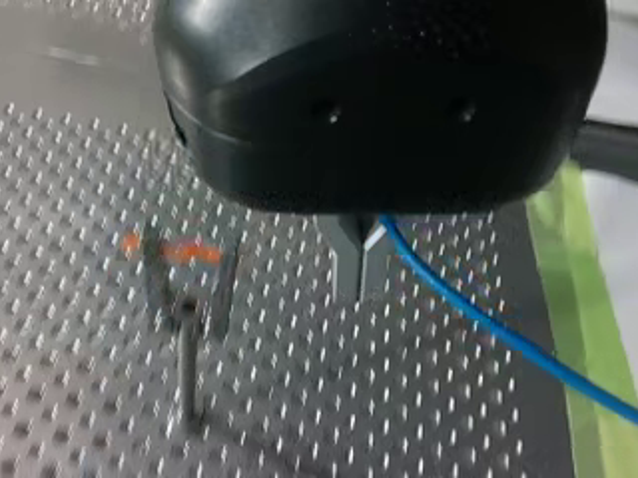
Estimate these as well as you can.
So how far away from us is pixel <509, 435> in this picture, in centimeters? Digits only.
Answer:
35.5
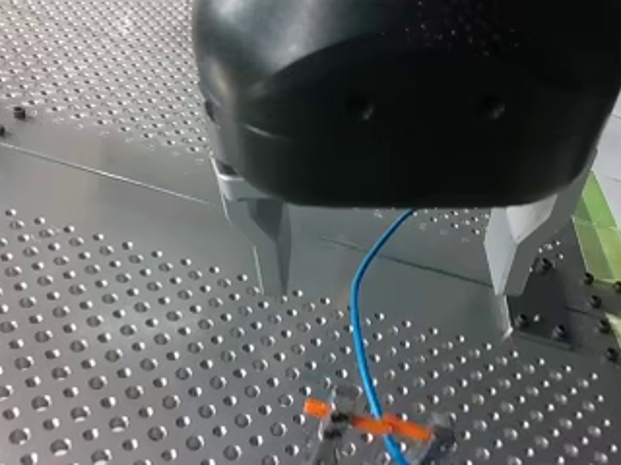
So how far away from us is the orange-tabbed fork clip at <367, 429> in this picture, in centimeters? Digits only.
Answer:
14.8
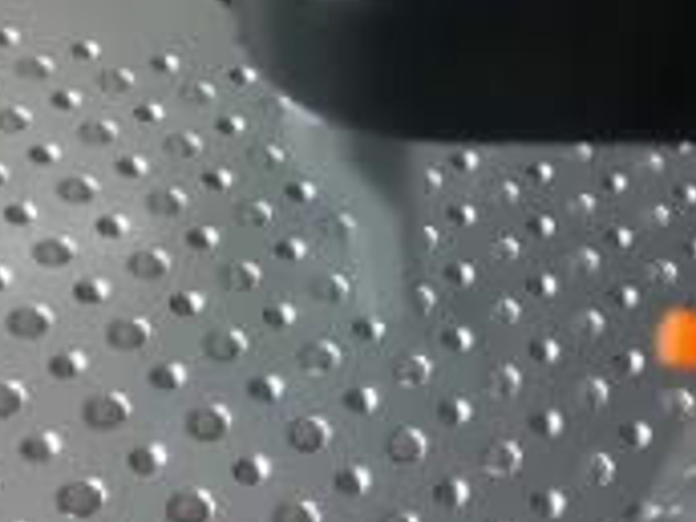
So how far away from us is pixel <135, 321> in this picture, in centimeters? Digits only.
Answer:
27.0
